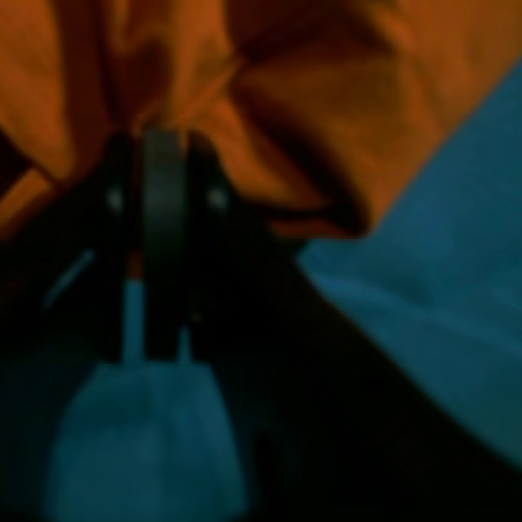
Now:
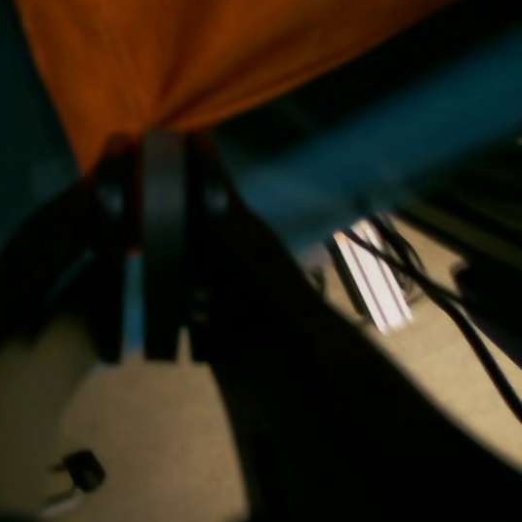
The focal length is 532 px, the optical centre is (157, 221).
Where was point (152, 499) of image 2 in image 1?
out of view
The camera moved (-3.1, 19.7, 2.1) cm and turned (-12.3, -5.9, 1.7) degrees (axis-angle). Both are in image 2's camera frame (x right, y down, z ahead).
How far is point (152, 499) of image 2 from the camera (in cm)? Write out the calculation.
Same point in image 1: out of view, so can't triangulate
Depth ≈ 114.2 cm
